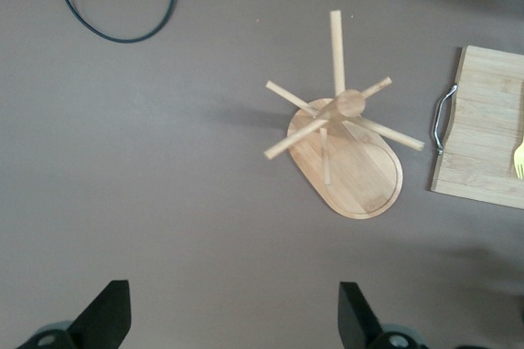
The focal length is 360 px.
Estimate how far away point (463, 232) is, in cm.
58.8
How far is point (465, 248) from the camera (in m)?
0.59
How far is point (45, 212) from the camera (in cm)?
62.3
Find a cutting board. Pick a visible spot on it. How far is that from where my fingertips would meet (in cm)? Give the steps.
Where the fingertips would meet: pixel (233, 302), depth ≈ 16.4 cm
Cutting board: pixel (482, 139), depth ≈ 56.2 cm
Forward = object depth - fingertip depth = 56.2 - 16.4 = 39.8 cm
Right of the fingertips ≈ 37.2 cm
Down from the fingertips ≈ -10.9 cm
Total distance = √(forward² + right² + down²) = √(39.8² + 37.2² + (-10.9)²) = 55.6 cm
